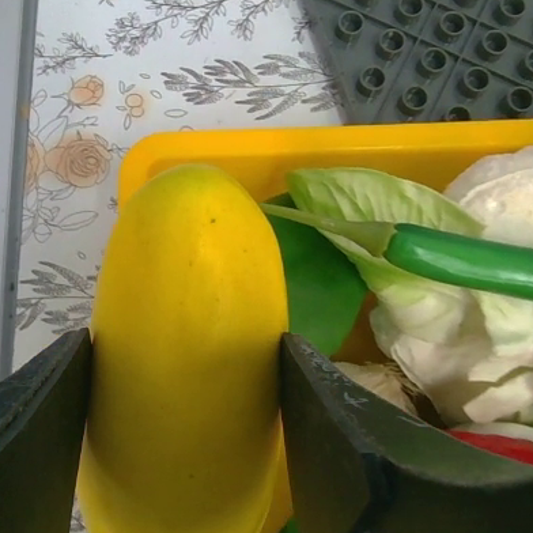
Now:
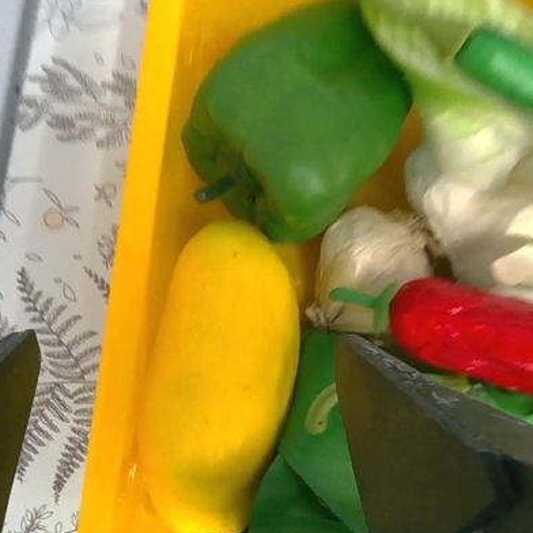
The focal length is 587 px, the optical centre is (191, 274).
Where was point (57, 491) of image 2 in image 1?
out of view
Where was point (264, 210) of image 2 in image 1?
hidden
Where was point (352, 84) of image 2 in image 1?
[306, 268]
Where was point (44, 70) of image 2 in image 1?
[34, 273]
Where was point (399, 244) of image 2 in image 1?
[378, 389]
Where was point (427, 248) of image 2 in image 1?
[405, 389]
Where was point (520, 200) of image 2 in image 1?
[475, 347]
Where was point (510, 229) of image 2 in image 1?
[471, 377]
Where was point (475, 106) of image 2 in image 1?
[414, 280]
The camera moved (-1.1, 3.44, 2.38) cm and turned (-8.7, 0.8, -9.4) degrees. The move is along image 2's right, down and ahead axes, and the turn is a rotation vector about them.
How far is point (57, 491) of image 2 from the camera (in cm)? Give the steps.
Match in image 1: out of view, so can't triangulate
Depth ≈ 25.5 cm
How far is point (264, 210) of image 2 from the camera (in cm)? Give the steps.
Match in image 1: hidden, so can't triangulate
Depth ≈ 20.5 cm
